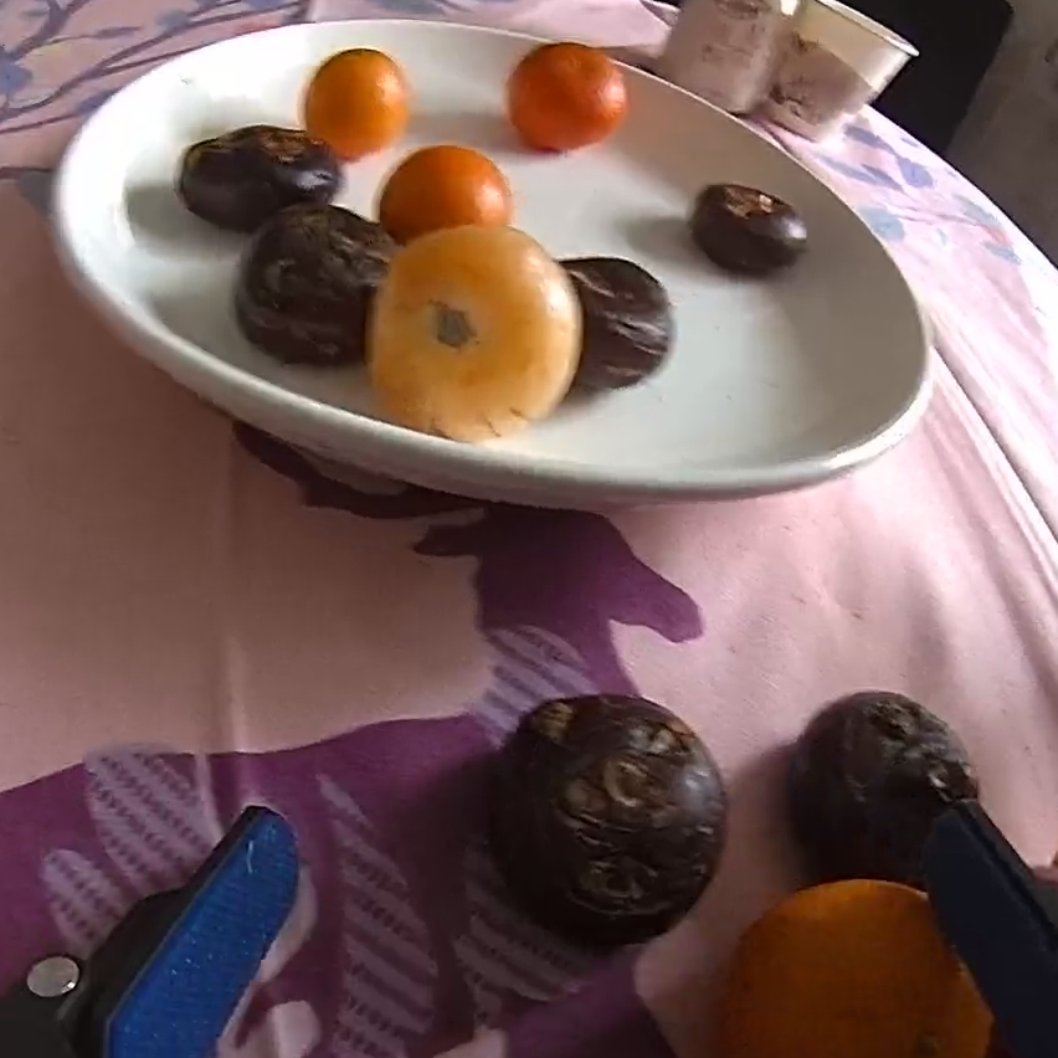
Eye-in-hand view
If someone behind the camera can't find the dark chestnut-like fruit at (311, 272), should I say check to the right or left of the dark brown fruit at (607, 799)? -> left
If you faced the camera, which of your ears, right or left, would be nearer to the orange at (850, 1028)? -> left
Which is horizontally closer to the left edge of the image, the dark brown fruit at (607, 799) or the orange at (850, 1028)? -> the dark brown fruit
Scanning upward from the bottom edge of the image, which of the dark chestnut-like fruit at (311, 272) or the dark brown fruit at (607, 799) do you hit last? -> the dark chestnut-like fruit
